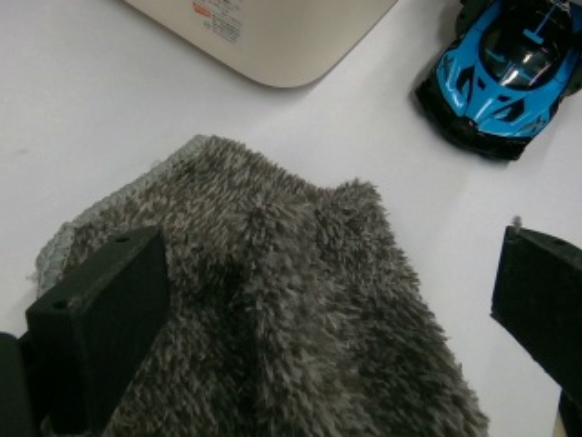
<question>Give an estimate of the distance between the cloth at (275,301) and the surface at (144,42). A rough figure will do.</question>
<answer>183 millimeters</answer>
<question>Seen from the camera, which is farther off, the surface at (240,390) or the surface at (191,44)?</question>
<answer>the surface at (191,44)</answer>
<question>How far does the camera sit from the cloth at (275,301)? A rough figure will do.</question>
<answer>98 millimeters</answer>
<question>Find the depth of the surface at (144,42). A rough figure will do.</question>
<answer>216 millimeters</answer>
